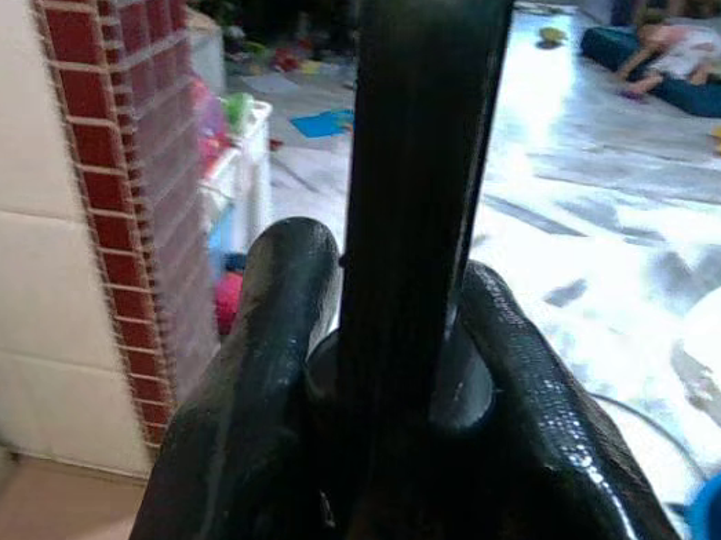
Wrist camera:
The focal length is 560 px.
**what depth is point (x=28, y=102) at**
0.504 m

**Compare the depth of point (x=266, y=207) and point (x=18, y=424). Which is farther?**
point (x=266, y=207)

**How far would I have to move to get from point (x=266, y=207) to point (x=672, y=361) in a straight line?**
0.919 m

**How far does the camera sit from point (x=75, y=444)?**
0.852 m

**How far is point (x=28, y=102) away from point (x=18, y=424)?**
0.577 m

